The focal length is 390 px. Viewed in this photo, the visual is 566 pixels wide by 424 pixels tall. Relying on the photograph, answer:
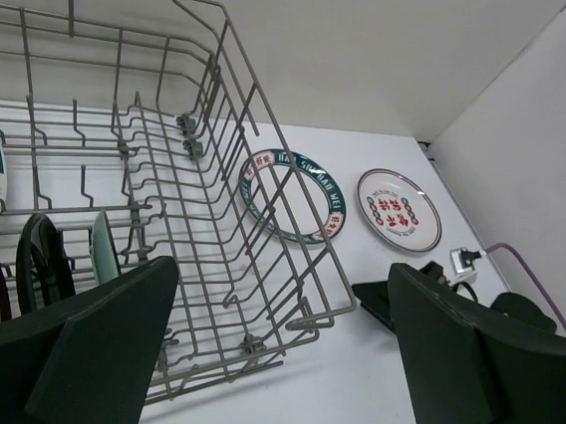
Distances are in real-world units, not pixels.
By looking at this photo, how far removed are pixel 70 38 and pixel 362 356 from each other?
585 millimetres

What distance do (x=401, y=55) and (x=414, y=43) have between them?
0.03 meters

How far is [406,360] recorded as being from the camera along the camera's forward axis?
0.12m

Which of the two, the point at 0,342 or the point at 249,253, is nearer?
the point at 0,342

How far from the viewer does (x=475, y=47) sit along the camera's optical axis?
2.500 ft

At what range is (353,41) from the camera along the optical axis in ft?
2.15

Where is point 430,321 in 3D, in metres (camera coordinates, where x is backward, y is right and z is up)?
(-0.100, 0.039, -0.029)

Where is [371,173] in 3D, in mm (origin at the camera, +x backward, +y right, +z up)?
(-804, 182, 79)

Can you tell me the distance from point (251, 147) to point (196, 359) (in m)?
0.39

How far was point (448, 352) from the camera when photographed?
0.09 meters

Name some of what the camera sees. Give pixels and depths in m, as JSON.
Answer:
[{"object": "teal plate", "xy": [104, 255], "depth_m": 0.328}, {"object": "rack", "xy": [226, 230], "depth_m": 0.593}, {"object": "black plate", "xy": [42, 270], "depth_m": 0.331}]

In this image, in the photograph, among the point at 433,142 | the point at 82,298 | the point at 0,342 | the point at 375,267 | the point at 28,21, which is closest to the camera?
the point at 0,342

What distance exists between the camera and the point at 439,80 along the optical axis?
816 mm

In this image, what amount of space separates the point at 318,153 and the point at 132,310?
2.293 feet

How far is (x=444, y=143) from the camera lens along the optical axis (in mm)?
1003

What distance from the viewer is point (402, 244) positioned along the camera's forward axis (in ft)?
2.40

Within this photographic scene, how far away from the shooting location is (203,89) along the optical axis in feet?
2.03

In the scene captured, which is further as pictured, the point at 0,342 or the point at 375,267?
the point at 375,267
